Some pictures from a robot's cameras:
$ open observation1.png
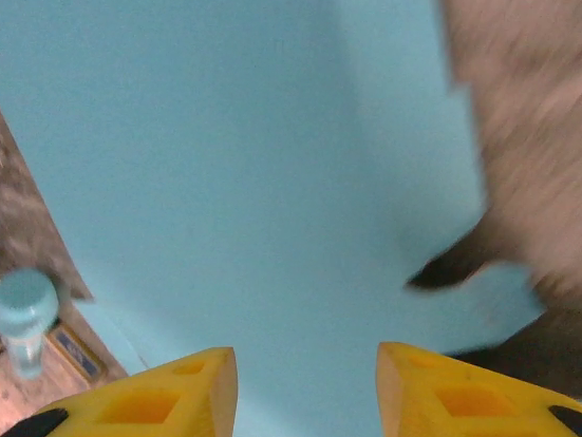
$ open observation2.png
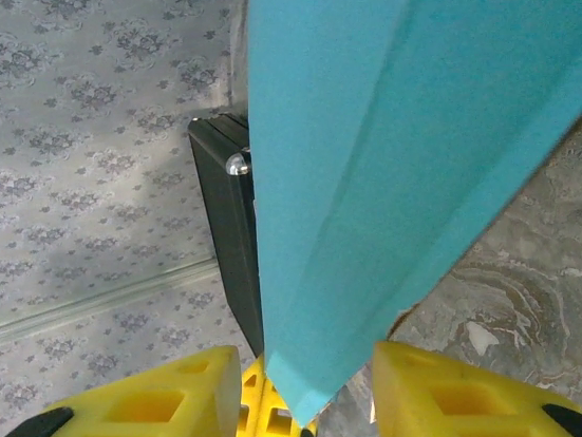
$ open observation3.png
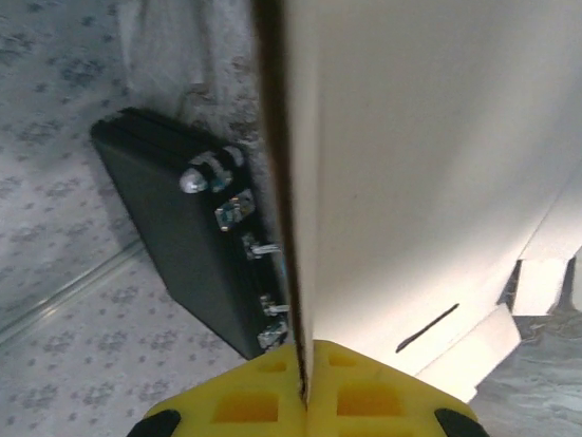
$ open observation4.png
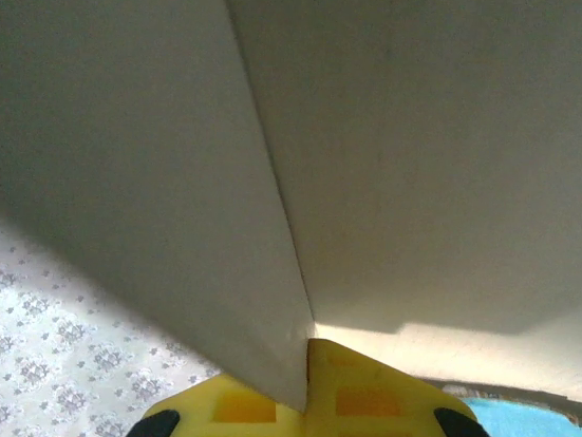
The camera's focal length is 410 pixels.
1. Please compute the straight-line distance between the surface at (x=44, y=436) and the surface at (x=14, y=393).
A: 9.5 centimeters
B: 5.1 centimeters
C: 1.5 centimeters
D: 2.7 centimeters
A
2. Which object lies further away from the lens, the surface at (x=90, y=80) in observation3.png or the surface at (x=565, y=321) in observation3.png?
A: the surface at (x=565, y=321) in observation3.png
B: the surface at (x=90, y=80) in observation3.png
B
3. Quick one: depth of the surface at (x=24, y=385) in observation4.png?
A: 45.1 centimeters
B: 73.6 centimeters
B
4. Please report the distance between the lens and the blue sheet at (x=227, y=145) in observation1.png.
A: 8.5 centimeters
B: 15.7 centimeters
B
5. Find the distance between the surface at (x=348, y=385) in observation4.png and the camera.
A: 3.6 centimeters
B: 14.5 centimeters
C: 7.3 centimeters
C
